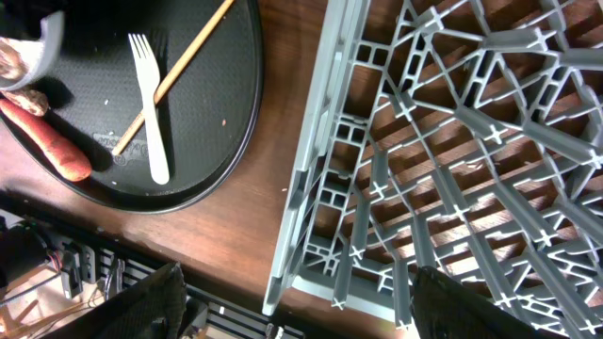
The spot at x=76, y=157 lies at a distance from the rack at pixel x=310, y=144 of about 0.32 metres.
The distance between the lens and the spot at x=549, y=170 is 0.24 metres.
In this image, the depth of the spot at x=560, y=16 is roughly 0.21 metres.
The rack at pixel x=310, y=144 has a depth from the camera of 0.20 metres.
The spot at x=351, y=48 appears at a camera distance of 0.23 metres.
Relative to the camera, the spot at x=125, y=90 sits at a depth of 0.33 metres.
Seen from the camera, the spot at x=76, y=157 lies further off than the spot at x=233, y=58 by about 0.07 metres.
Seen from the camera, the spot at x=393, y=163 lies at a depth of 0.29 metres.
